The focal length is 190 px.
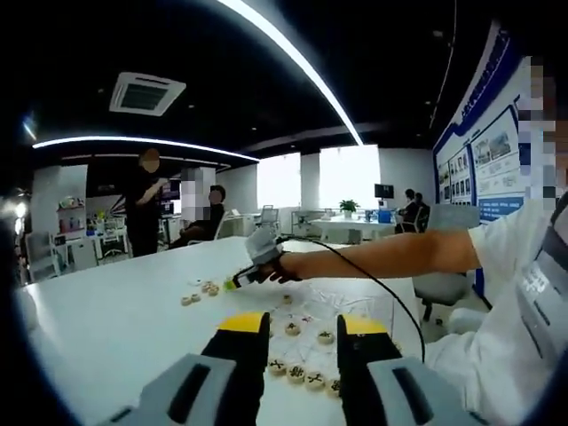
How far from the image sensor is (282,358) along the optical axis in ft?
0.766

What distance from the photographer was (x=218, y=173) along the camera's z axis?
6565 mm

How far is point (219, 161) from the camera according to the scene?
584.7 cm

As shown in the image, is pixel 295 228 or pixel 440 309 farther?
pixel 295 228

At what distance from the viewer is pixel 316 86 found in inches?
75.56

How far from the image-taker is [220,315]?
0.347m

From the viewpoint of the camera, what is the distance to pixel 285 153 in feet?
18.003

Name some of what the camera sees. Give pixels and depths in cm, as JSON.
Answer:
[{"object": "chessboard", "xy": [355, 297], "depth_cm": 42.3}]

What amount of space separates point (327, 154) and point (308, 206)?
61.89 inches

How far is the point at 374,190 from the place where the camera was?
4.430 meters

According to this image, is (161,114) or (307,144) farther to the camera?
(307,144)

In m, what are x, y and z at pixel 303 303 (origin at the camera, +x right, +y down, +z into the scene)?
(0.012, 0.170, 0.409)

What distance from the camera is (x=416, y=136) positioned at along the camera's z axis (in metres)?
3.659

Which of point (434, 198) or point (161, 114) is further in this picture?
point (434, 198)

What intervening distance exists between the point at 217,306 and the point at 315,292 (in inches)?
9.69

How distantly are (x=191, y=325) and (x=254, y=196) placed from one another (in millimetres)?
5966

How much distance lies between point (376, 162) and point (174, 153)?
5756 millimetres

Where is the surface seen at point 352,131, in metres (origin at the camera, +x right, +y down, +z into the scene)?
(1.169, -2.085, 3.486)
